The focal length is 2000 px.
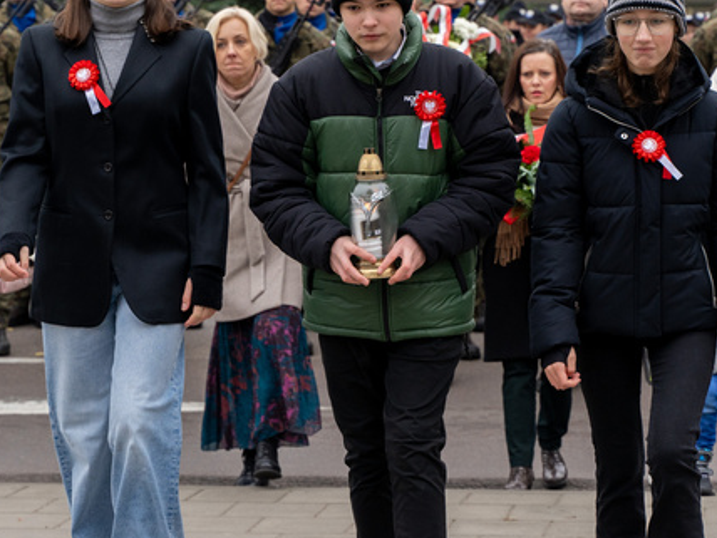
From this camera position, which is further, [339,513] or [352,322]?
[339,513]

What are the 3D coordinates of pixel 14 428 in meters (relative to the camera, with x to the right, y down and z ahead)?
(-1.65, 0.76, 9.59)

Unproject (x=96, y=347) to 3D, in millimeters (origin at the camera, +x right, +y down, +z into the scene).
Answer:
(-702, 211, 5367)

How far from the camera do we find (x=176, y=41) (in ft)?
17.7

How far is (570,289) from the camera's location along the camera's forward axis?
17.0ft

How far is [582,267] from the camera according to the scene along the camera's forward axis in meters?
5.24

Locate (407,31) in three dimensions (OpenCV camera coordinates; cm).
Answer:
(13, -63, 529)

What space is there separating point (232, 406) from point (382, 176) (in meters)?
2.88

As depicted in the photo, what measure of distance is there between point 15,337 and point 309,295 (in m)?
7.70

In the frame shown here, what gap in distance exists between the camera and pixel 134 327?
530cm

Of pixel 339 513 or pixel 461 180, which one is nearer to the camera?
pixel 461 180

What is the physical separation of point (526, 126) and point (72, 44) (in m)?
2.69

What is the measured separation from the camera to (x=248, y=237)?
25.7 feet

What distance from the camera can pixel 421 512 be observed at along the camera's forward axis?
515 centimetres

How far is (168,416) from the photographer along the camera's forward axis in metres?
5.32

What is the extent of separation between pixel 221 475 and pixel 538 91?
6.91 ft

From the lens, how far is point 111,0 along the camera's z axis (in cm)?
535

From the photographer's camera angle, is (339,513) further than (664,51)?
Yes

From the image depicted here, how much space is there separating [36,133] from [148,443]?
88 cm

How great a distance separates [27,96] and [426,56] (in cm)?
107

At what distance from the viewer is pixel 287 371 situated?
7842mm
